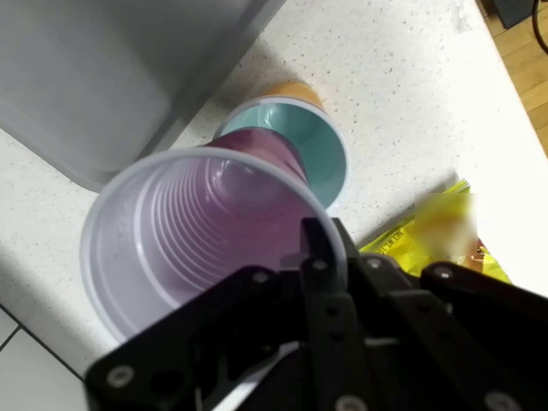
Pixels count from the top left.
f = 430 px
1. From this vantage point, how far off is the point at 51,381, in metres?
Approximately 0.552 m.
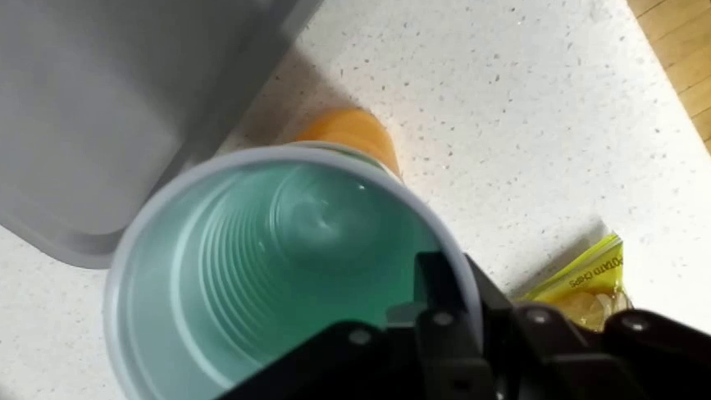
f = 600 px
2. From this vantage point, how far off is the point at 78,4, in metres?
Approximately 0.351 m.
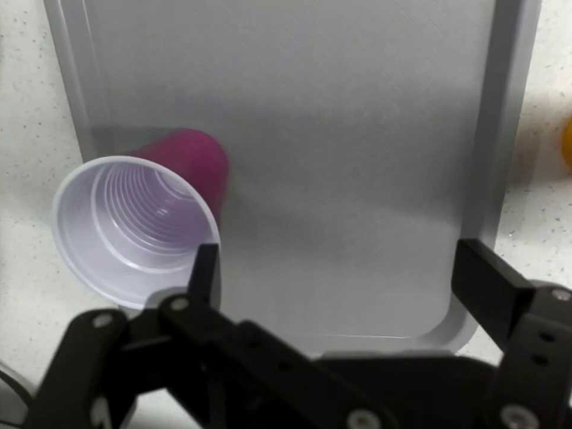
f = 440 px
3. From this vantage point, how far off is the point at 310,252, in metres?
Approximately 0.355 m.
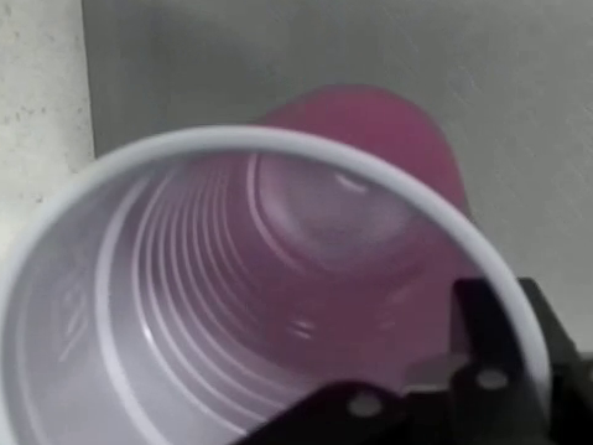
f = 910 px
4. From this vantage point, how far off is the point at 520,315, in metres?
Approximately 0.141 m.
